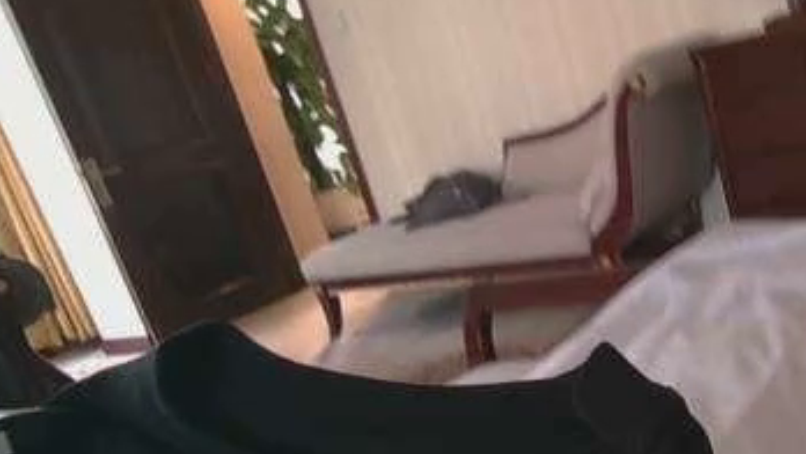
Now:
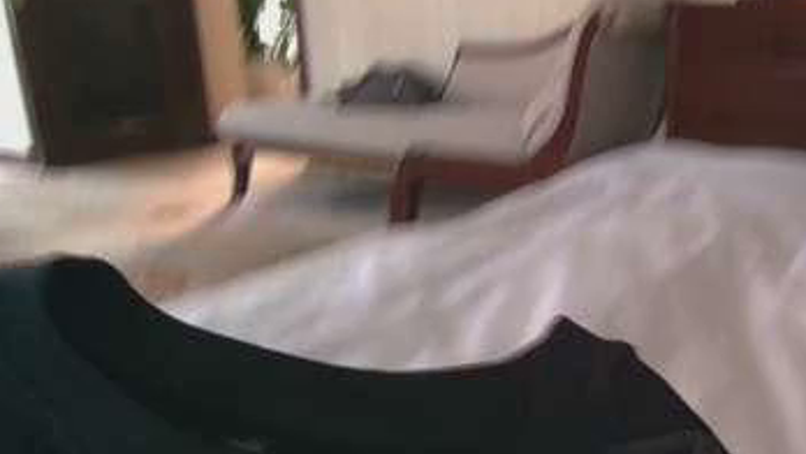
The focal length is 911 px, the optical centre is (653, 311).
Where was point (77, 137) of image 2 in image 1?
[182, 311]
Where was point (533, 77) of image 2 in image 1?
[581, 156]
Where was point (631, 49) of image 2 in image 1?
[668, 106]
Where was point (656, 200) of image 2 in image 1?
[715, 309]
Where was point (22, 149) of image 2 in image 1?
[140, 333]
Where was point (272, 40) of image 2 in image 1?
[335, 177]
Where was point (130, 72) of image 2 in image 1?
[216, 240]
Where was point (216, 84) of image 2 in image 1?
[294, 231]
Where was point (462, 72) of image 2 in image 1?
[513, 167]
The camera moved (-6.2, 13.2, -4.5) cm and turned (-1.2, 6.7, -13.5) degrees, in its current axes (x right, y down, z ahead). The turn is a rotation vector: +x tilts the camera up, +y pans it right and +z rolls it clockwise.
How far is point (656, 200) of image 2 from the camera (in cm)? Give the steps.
In image 1: (715, 309)
Lens distortion: small
Corrected for the turn = (715, 309) rotated by (1.2, -6.7, 13.5) degrees = (610, 292)
Shift in y = 292 - 200 = 92 px
Pixels from centre = 292 - 311 = -19 px
Depth = (focal length * move down - pixels from centre * move ahead) / shift = (911 * 13.2 - (-19) * (-4.5)) / 92 = (12025.2 - 85.5) / 92 = 11939.7 / 92 = 129.8 cm
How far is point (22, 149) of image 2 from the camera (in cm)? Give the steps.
In image 1: (140, 333)
Lens distortion: too large to triangulate
Estimated depth ~ 427.0 cm
